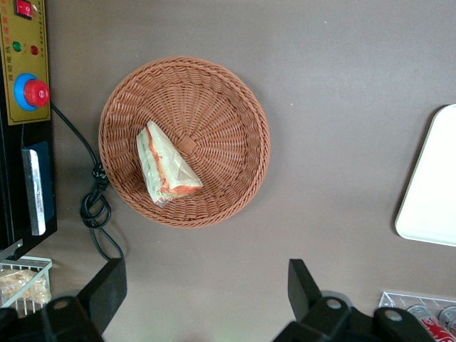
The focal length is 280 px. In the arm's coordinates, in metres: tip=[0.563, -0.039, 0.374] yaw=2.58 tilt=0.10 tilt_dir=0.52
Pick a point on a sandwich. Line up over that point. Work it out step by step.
Sandwich: at (169, 178)
Where the gripper would land: (231, 154)
Error right in the picture ≈ -0.089 m
Error up in the picture ≈ -0.018 m
Picture right, in the arm's axes = (cos(yaw), sin(yaw)) = (cos(2.58), sin(2.58)) = (-0.846, 0.533)
Picture up, in the arm's axes = (-sin(yaw), cos(yaw)) = (-0.533, -0.846)
Move = error right · picture right + error up · picture up = -0.089 · (-0.846, 0.533) + (-0.018) · (-0.533, -0.846) = (0.085, -0.032) m
Goal = tip + move = (0.563, -0.039) + (0.085, -0.032) = (0.648, -0.071) m
Distance to move = √(0.085² + (-0.032)²) = 0.091 m
Lined up already (within 0.02 m)? 0.091 ≥ 0.02, so no
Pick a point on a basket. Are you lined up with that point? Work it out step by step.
Basket: at (206, 110)
Where the gripper would land: (231, 154)
Error right in the picture ≈ -0.041 m
Error up in the picture ≈ 0.078 m
Picture right, in the arm's axes = (cos(yaw), sin(yaw)) = (cos(2.58), sin(2.58)) = (-0.846, 0.533)
Picture up, in the arm's axes = (-sin(yaw), cos(yaw)) = (-0.533, -0.846)
Move = error right · picture right + error up · picture up = -0.041 · (-0.846, 0.533) + 0.078 · (-0.533, -0.846) = (-0.007, -0.088) m
Goal = tip + move = (0.563, -0.039) + (-0.007, -0.088) = (0.556, -0.127) m
Distance to move = √((-0.007)² + (-0.088)²) = 0.088 m
Lined up (within 0.02 m)? 0.088 ≥ 0.02, so no
